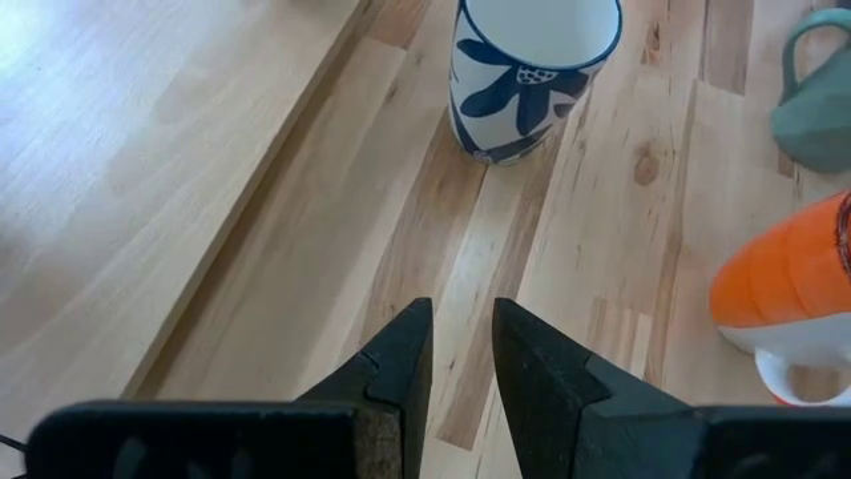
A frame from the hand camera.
### If the gripper wants to steer clear of the white handle, which way should it move laterally?
left

### To bring the leaf-patterned mug seen at (533, 45) to the white handle, should the robot move it toward the left or the right side of the image?
right

### Which way along the image's horizontal axis does the leaf-patterned mug seen at (533, 45) need to go to meet the orange mug seen at (781, 286)? Reply with left or right.
right

### For the gripper to reach the leaf-patterned mug seen at (533, 45), is the correct image-space direction down or up?
up

### Relative to where the white handle is in the frame, is the leaf-patterned mug seen at (533, 45) up or down?
up

### To get the orange mug seen at (781, 286) to the white handle, which way does it have to go in the frame: down or up?
down

